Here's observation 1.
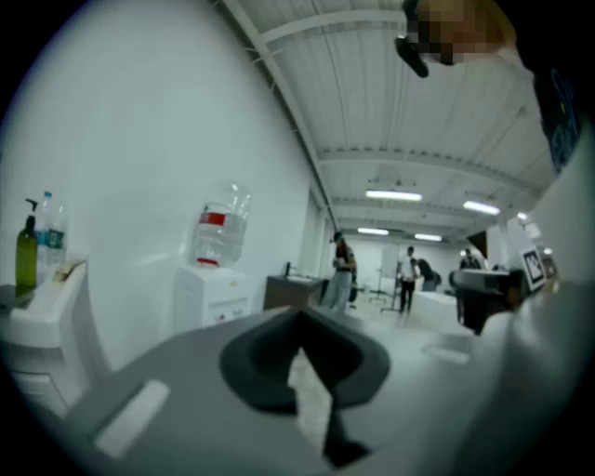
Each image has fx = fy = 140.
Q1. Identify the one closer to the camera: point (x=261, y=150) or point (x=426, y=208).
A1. point (x=261, y=150)

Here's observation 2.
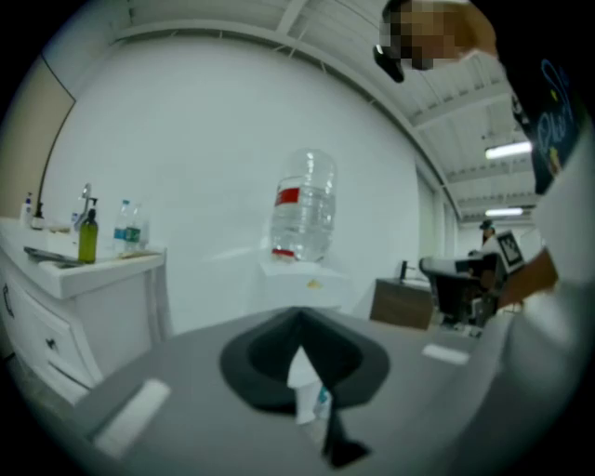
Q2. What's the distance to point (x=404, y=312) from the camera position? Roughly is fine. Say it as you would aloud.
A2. seventy-five centimetres

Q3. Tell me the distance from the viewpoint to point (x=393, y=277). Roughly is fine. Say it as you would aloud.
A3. one hundred twelve centimetres

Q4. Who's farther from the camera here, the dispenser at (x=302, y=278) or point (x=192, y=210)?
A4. point (x=192, y=210)

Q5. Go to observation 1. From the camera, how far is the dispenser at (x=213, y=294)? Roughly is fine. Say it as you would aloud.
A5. fifty-one centimetres

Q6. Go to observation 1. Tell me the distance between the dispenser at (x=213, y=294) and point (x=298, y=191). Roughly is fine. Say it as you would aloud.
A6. one hundred eighty-six centimetres

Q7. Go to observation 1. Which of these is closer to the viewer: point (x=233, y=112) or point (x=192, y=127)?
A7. point (x=192, y=127)

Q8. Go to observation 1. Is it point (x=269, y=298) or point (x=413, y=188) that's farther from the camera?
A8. point (x=413, y=188)

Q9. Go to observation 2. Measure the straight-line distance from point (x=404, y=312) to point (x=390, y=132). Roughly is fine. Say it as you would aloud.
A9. one hundred ninety-three centimetres

